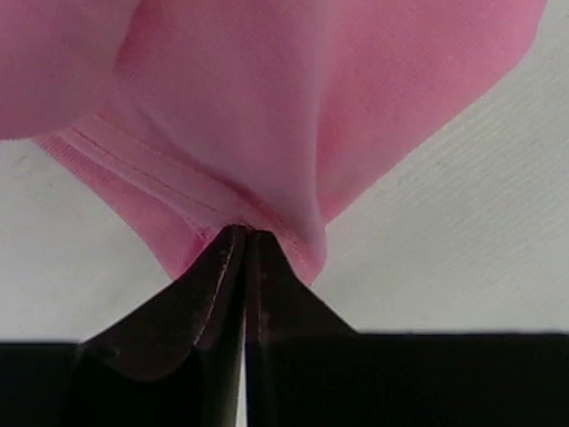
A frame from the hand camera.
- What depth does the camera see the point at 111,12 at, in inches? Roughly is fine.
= 5
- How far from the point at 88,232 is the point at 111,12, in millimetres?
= 64
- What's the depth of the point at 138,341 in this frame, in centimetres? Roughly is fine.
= 8
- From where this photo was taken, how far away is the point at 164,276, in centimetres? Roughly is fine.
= 17
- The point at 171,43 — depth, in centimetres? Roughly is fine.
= 13
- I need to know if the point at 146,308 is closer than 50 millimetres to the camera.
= no
